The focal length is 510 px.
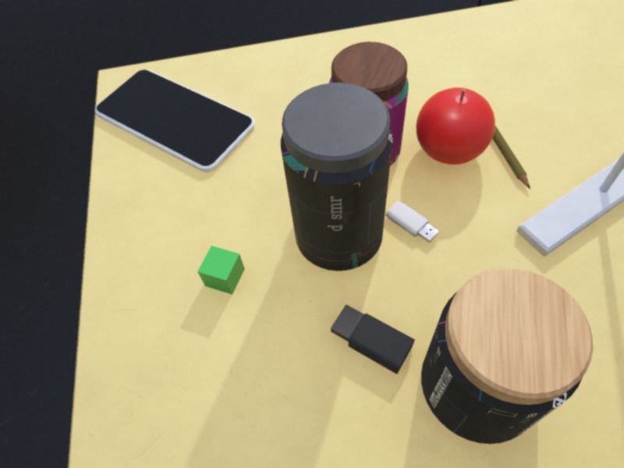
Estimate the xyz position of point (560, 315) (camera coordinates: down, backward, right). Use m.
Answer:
(0.043, -0.266, 0.130)

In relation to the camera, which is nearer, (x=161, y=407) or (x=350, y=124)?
(x=350, y=124)

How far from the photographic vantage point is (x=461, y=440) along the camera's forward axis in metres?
0.333

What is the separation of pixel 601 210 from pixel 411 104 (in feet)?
0.648

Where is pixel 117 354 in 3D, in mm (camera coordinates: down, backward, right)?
(90, -380, -146)

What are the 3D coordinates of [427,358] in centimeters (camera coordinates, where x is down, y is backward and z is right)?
(8.0, -32.5, 7.4)

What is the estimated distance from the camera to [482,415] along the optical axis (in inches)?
10.96

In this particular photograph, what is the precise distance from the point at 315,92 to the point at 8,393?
1.117 meters

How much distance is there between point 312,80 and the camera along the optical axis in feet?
1.741

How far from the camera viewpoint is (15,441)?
41.43 inches

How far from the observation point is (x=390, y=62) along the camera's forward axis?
391mm

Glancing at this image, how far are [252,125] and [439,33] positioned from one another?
0.789 ft

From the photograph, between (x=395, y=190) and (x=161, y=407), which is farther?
(x=395, y=190)

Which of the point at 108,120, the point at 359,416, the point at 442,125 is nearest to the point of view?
the point at 359,416

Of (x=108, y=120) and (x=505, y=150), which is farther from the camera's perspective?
(x=108, y=120)

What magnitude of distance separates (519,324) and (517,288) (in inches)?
0.84

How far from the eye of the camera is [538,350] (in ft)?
0.843

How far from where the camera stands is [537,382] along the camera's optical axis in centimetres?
24.9

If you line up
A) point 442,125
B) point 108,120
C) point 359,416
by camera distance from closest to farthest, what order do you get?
point 359,416 → point 442,125 → point 108,120

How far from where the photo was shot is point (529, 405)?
25.9 centimetres

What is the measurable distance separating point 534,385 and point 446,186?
9.02 inches

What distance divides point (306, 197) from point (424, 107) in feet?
0.548

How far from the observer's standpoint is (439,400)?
1.023 feet
